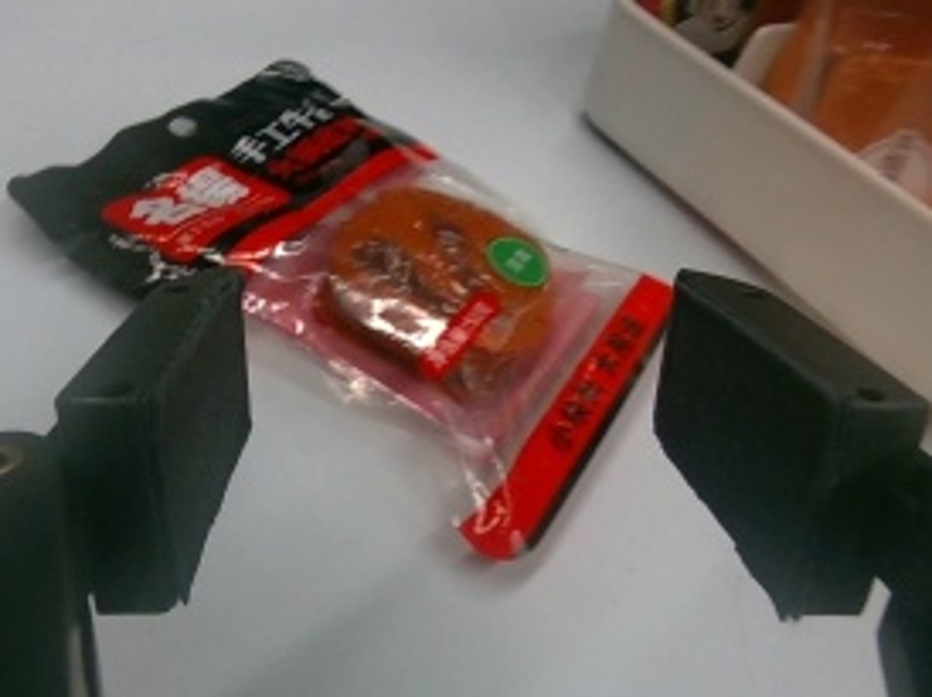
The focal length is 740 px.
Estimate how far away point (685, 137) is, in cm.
24.6
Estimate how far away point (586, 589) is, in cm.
16.2
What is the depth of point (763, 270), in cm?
25.1
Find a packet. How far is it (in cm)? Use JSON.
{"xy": [464, 324], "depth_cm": 17.7}
